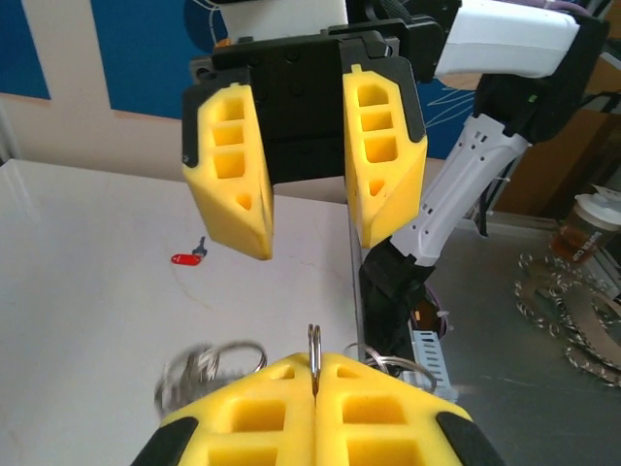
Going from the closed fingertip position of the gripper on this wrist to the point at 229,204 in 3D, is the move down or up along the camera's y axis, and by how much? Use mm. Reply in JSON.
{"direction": "up", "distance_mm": 44}

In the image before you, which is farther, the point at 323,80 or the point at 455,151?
the point at 455,151

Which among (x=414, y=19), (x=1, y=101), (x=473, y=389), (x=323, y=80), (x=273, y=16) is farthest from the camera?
(x=1, y=101)

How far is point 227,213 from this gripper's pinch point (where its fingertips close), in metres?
0.056

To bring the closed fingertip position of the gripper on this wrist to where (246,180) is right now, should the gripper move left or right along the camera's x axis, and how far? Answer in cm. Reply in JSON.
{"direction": "left", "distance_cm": 2.2}

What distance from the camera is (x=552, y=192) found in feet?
3.470

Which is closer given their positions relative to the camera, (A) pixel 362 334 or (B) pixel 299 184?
(A) pixel 362 334

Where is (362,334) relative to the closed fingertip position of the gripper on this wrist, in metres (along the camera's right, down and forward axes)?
(0.077, 0.121, 0.490)

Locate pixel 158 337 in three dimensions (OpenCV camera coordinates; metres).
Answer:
(-0.212, 0.146, 0.527)

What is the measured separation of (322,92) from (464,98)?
62.8 centimetres

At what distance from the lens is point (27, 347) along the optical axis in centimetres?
48.8

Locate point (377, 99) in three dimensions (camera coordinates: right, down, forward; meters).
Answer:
(0.024, -0.049, 0.139)

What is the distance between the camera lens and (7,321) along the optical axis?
20.09 inches

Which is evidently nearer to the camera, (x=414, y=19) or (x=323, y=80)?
(x=323, y=80)

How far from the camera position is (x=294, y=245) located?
27.85 inches

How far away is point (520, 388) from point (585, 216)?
386 mm

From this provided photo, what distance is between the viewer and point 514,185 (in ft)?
3.461

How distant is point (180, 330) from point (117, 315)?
94 mm

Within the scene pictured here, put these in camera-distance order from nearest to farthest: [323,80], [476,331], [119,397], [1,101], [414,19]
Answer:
[323,80], [414,19], [119,397], [476,331], [1,101]

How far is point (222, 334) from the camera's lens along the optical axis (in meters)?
0.545

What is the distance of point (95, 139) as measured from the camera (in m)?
0.777

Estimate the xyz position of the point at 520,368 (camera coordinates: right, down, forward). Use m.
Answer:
(0.319, 0.207, 0.575)

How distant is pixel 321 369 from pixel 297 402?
0.50 inches

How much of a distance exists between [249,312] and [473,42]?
1.479ft

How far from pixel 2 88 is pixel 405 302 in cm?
82.5

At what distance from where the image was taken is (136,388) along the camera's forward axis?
47.0 centimetres

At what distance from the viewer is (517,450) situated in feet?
1.581
